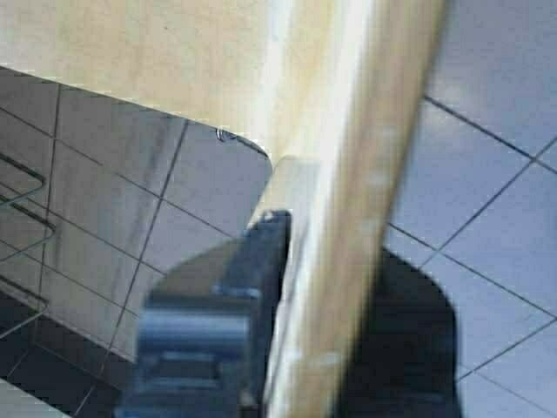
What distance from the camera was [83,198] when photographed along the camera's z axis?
50.68 inches

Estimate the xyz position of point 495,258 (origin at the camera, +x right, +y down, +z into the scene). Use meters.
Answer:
(0.367, 0.126, 1.076)

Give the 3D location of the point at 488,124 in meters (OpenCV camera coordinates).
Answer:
(0.297, -0.110, 0.905)

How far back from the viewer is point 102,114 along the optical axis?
110.2 centimetres

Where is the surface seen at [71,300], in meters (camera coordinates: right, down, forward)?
(-0.661, 0.309, 1.599)

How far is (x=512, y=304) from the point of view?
1140 millimetres

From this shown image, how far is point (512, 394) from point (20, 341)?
154.9 centimetres

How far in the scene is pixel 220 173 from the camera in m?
1.122

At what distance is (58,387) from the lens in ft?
6.406

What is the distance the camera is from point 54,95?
1106 millimetres

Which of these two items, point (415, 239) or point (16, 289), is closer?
point (415, 239)

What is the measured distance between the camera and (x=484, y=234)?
1.047 m

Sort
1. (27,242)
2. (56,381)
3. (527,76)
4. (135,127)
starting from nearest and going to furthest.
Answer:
(527,76)
(135,127)
(27,242)
(56,381)

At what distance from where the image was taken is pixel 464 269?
1.119 metres

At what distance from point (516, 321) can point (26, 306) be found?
4.580 feet

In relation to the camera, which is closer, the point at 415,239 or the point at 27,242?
the point at 415,239

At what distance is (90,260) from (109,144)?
42.4cm

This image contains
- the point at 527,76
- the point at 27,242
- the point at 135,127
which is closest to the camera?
the point at 527,76

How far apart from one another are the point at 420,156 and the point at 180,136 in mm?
455

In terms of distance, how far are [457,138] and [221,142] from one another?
1.422ft

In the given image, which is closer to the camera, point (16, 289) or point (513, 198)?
point (513, 198)

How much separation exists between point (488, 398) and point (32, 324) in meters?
1.379

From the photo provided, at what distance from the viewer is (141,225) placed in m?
1.293
